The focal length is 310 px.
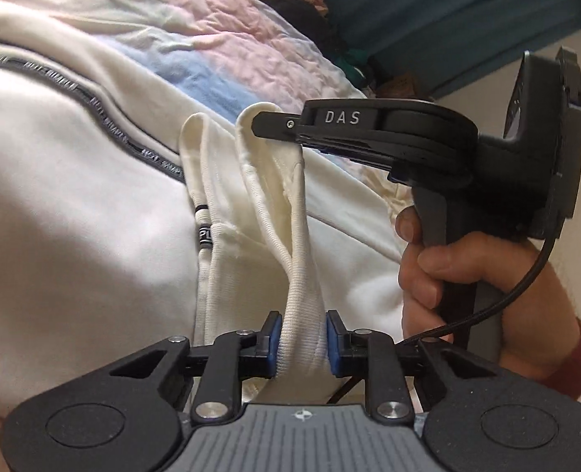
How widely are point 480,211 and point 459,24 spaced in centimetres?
207.9

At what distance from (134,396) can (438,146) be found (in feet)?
0.41

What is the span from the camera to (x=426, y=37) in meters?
1.52

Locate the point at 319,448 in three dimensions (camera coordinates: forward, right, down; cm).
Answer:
(4.8, 0.5, 4.0)

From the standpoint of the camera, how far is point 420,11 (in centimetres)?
134.7

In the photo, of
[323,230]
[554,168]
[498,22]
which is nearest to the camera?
[554,168]

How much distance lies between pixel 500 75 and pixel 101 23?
2413 mm

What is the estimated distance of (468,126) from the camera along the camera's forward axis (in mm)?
102

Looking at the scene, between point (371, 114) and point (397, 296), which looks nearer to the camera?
point (371, 114)

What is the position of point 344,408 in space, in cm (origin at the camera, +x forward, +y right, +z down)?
(6.0, 1.2, 3.8)

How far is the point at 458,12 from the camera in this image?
1317 mm

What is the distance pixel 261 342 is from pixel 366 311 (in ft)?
0.58

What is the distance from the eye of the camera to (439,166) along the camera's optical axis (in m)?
0.11

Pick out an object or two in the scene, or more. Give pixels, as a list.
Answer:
- cream sweatshirt [73,214]

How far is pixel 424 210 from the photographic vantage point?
0.481 ft

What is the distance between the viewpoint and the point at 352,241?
0.30 metres

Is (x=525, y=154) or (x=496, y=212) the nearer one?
(x=525, y=154)

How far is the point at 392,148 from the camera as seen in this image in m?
0.12
